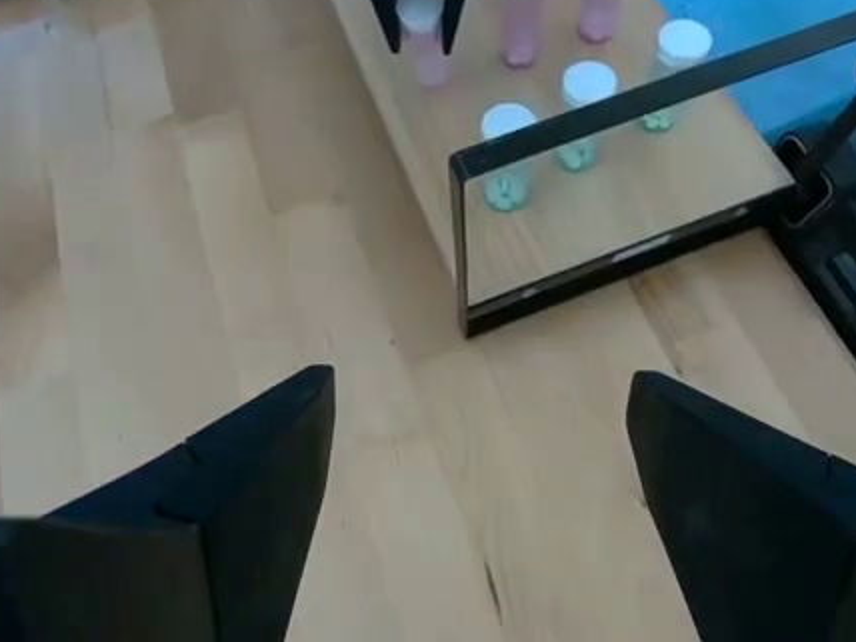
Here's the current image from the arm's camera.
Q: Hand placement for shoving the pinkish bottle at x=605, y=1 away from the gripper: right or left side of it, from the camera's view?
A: left
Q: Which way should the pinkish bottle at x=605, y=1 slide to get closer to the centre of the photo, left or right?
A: left
